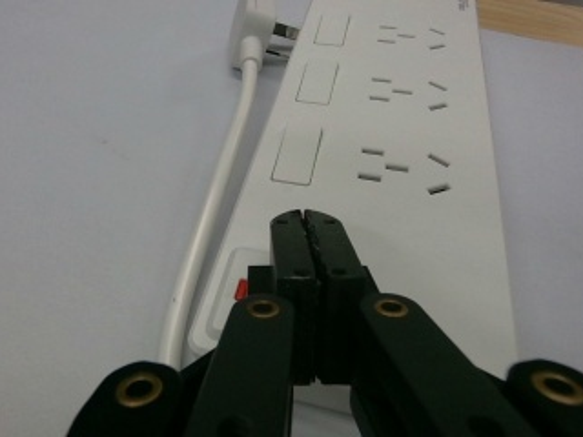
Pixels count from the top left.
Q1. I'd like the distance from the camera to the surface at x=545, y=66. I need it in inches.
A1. 9 inches

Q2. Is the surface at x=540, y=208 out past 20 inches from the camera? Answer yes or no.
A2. no

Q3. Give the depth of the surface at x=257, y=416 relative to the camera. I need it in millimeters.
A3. 48 millimeters

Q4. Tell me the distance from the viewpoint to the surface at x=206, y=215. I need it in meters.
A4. 0.14 meters

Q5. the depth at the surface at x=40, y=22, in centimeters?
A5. 26 centimeters

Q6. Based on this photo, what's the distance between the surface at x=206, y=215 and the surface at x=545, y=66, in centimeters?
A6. 20 centimeters

